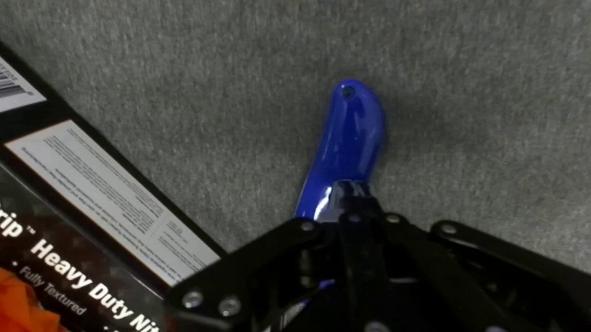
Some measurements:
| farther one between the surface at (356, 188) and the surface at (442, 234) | The surface at (356, 188). |
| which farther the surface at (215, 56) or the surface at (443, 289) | The surface at (215, 56). |
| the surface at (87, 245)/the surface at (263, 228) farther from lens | The surface at (263, 228). |
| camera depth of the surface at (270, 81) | 6.7 inches. |
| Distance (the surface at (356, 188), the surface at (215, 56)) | 3.7 inches. |
